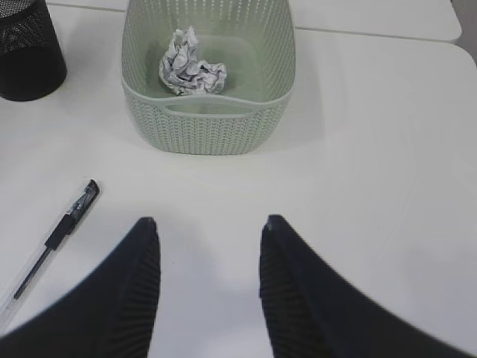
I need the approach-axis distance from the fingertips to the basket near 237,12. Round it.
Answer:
Roughly 40 cm ahead of the tips.
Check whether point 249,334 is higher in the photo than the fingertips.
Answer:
No.
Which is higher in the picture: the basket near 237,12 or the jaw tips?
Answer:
In the picture, the basket near 237,12 appears higher than the jaw tips.
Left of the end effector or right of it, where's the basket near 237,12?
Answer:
Right for the basket near 237,12.
